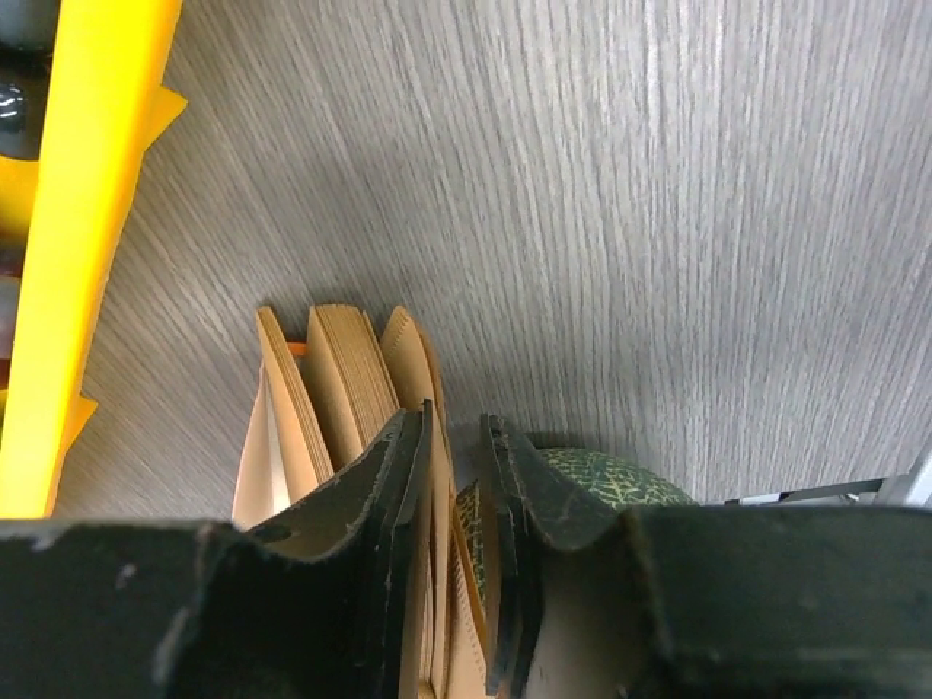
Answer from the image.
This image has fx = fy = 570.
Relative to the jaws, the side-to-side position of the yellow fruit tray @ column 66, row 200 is 2.5 inches left.
